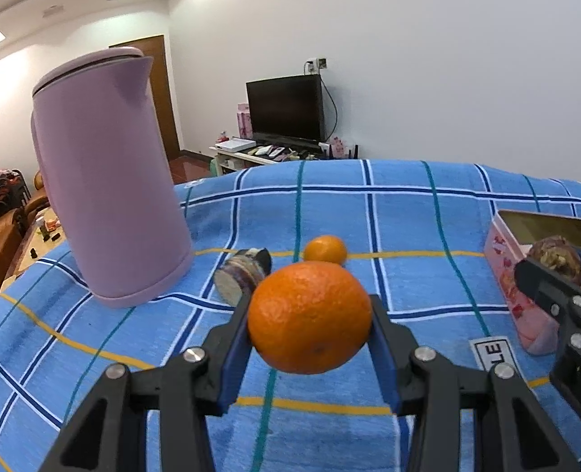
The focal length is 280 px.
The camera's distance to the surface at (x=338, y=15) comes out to 128.0 cm.
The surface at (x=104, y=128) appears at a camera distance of 17.1 cm.
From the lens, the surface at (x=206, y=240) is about 32.3 cm away.
